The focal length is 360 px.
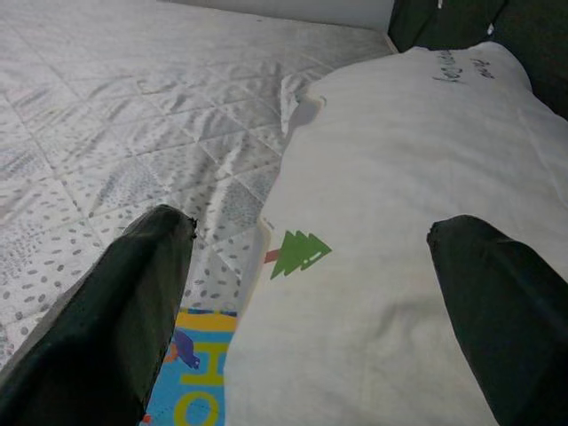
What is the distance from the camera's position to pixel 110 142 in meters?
0.528

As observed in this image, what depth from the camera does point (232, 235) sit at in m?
0.421

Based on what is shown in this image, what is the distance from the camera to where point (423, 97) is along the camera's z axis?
1.101 ft

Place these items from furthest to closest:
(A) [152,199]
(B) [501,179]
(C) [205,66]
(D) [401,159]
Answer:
(C) [205,66], (A) [152,199], (D) [401,159], (B) [501,179]

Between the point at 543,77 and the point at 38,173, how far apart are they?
63.3 centimetres

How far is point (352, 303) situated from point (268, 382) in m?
0.066

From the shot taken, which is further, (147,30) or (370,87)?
(147,30)

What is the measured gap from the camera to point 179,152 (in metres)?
0.532

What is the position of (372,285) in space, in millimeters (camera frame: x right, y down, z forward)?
(50, 43, 207)

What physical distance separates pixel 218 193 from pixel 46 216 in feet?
0.639

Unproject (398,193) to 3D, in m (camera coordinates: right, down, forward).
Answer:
(0.077, -0.012, 0.247)

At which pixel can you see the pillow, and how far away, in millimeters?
[400,223], 229 millimeters

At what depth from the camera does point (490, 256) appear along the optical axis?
7.6 centimetres

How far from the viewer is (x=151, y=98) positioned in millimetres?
652

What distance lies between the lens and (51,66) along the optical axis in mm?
710

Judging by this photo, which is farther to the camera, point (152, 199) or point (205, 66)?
point (205, 66)

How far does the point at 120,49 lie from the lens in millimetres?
818

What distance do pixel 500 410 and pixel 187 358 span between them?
0.888ft
